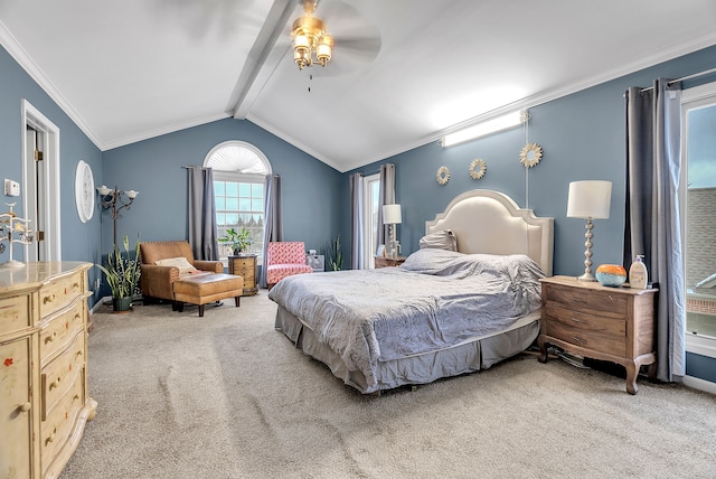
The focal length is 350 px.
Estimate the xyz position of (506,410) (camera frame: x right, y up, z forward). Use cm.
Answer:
(90, -103, 213)

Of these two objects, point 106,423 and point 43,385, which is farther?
point 106,423

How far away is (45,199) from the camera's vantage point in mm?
3365

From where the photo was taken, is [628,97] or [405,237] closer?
[628,97]

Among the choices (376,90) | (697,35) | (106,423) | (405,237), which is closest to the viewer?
(106,423)

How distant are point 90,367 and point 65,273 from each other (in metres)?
1.65

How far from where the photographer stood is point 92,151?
4777 mm

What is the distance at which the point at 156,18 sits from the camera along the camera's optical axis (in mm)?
2789

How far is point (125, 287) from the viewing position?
4.67 m

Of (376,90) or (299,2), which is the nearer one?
(299,2)

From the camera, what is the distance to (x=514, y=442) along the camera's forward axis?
181cm

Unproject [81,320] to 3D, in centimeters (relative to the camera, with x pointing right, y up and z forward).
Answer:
(-153, -45, 194)

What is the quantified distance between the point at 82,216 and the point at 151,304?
58.7 inches

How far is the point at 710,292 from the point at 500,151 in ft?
7.00

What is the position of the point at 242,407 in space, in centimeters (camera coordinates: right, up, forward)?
(-71, -104, 217)

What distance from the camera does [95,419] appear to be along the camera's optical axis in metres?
2.02

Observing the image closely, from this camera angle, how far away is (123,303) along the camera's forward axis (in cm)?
454

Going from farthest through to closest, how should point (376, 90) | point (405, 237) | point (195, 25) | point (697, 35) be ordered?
1. point (405, 237)
2. point (376, 90)
3. point (195, 25)
4. point (697, 35)

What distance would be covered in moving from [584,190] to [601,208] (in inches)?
7.1

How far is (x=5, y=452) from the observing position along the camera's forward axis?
4.05ft

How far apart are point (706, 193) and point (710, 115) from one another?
0.55m

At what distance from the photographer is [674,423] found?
199 centimetres

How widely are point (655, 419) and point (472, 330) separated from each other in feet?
3.62
